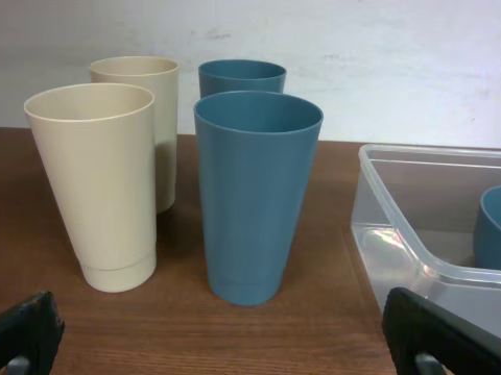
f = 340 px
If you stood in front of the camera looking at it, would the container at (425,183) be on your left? Yes
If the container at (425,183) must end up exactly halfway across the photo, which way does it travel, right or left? Left
